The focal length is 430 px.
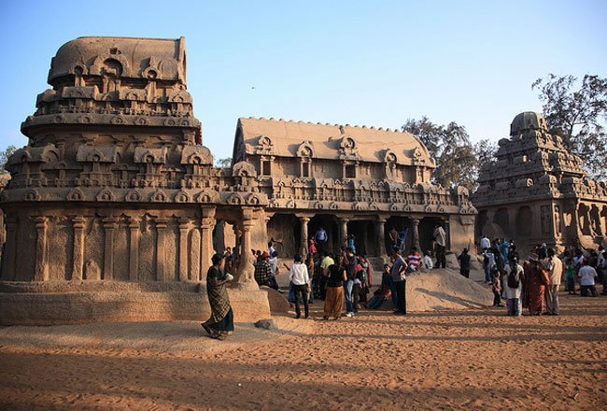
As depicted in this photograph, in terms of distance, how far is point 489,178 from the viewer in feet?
107

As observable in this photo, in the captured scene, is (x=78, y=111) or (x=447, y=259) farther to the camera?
(x=447, y=259)

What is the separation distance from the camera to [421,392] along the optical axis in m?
5.61

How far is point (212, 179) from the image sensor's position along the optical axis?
10852mm

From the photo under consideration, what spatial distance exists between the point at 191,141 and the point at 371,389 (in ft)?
26.6

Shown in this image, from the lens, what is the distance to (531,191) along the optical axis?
93.5ft

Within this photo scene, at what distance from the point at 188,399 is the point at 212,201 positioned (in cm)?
566

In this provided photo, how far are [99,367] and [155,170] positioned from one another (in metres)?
5.15

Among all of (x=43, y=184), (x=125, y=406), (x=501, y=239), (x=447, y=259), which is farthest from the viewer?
(x=501, y=239)

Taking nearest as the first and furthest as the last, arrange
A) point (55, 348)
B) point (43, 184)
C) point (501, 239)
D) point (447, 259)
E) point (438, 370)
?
point (438, 370)
point (55, 348)
point (43, 184)
point (447, 259)
point (501, 239)

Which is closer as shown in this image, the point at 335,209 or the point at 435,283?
the point at 435,283

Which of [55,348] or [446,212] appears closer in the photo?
[55,348]

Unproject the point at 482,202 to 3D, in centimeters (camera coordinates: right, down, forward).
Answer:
(1307, -24, 3167)

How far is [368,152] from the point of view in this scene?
28.3 metres

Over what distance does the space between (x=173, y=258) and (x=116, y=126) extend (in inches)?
149

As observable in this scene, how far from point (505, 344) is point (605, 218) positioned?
28627mm

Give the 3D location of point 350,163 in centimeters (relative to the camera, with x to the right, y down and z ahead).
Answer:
(295, -260, 2716)

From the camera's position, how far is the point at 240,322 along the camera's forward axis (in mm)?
9617

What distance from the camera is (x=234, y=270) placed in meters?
12.4

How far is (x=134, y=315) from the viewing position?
30.8 feet

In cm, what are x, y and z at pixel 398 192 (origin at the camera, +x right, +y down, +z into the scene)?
(536, -71, 2452)

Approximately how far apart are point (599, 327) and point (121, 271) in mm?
10844

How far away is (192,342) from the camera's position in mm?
7867
